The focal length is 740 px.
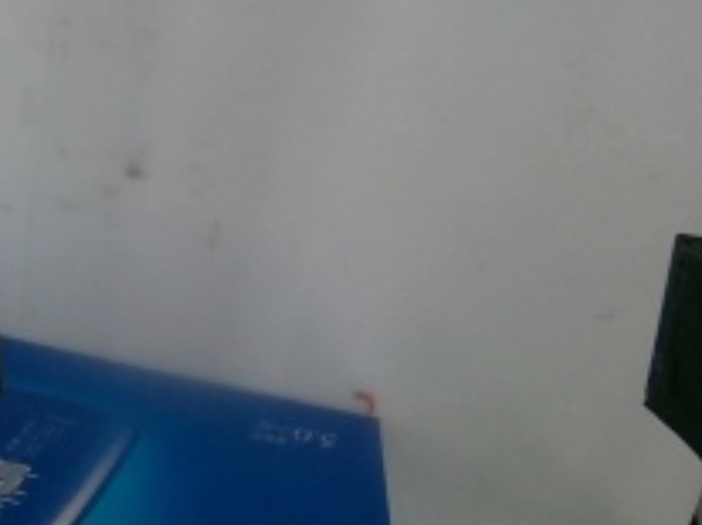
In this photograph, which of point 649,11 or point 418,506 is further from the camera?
point 418,506

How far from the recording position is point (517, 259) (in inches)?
11.95

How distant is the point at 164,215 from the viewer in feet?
0.960

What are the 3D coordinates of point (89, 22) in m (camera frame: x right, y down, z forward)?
(-0.101, -0.093, 0.269)

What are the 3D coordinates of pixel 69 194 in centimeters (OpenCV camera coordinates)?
(-11.5, -2.7, 28.8)

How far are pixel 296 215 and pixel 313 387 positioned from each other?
76 mm

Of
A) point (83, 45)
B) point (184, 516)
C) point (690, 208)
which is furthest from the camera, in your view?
point (690, 208)

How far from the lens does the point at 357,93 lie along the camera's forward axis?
0.924 ft

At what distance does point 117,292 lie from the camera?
0.301 metres

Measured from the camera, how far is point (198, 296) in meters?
0.303

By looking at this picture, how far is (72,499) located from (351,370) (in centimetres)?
13.0

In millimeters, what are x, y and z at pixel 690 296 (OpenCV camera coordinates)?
(40, 4, 94)

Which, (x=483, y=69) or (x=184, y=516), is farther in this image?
(x=483, y=69)

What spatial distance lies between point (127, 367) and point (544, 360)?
17.3cm

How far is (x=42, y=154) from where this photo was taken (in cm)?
28.3

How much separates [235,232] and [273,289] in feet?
0.094

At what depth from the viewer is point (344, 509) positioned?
252 millimetres

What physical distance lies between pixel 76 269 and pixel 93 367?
0.042m

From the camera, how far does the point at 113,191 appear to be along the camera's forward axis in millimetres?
289

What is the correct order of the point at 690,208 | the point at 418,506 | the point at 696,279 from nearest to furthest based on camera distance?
the point at 696,279
the point at 690,208
the point at 418,506

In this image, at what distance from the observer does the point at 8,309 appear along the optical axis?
11.89 inches

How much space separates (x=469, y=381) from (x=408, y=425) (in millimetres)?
32

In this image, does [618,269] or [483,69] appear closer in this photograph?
[483,69]
